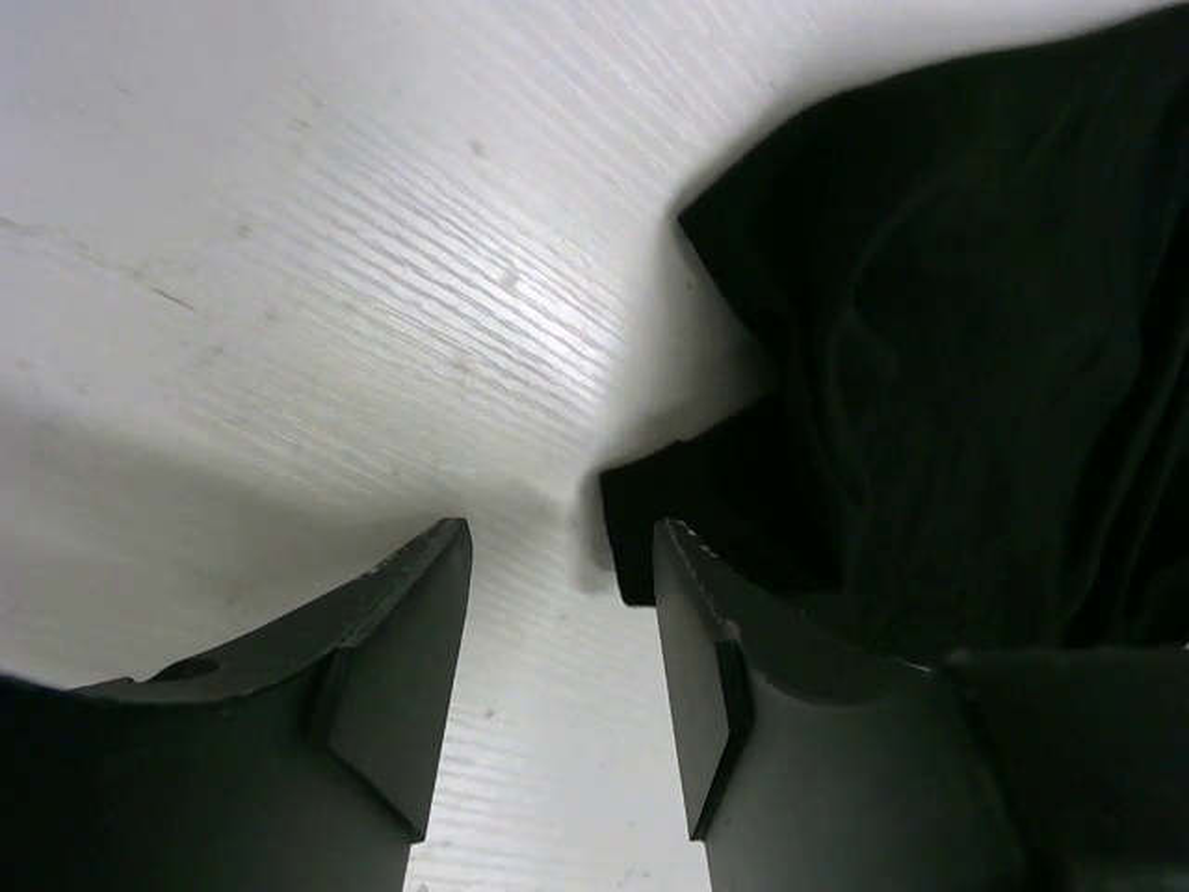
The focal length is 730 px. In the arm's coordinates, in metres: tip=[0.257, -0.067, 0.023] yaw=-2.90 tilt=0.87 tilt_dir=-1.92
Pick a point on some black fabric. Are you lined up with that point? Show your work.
Black fabric: at (952, 249)
Spot straight below the gripper: (523, 520)
Error right in the image ≈ 0.139 m
Error up in the image ≈ 0.064 m
Image right, in the arm's axes = (cos(yaw), sin(yaw)) = (cos(-2.90), sin(-2.90)) = (-0.971, -0.239)
Image up, in the arm's axes = (-sin(yaw), cos(yaw)) = (0.239, -0.971)
Move = error right × image right + error up × image up = 0.139 × (-0.971, -0.239) + 0.064 × (0.239, -0.971) = (-0.120, -0.095) m
Goal = tip + move = (0.257, -0.067) + (-0.120, -0.095) = (0.137, -0.162) m
Length of the move = √((-0.120)² + (-0.095)²) = 0.153 m
Lined up (within 0.02 m)? 0.153 ≥ 0.02, so no
